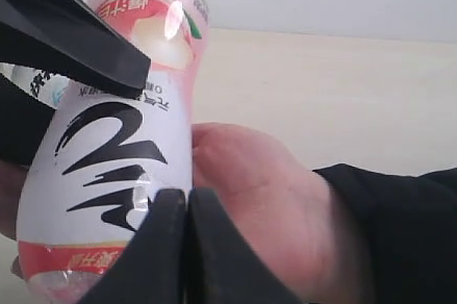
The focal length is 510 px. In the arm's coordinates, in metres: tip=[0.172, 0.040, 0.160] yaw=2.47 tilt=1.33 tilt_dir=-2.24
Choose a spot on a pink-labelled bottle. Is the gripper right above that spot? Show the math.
Pink-labelled bottle: at (118, 145)
Going straight down, the gripper lands: below the picture
Offset right in the picture ≈ -0.019 m
Offset up in the picture ≈ 0.041 m
Picture right, in the arm's axes = (cos(yaw), sin(yaw)) = (cos(2.47), sin(2.47)) = (-0.783, 0.622)
Picture up, in the arm's axes = (-sin(yaw), cos(yaw)) = (-0.622, -0.783)
Move = offset right × picture right + offset up × picture up = -0.019 × (-0.783, 0.622) + 0.041 × (-0.622, -0.783) = (-0.011, -0.044) m
New position = tip + move = (0.172, 0.040) + (-0.011, -0.044) = (0.161, -0.004) m
Length of the move = √((-0.011)² + (-0.044)²) = 0.045 m
Lined up (within 0.02 m)? 0.045 ≥ 0.02, so no
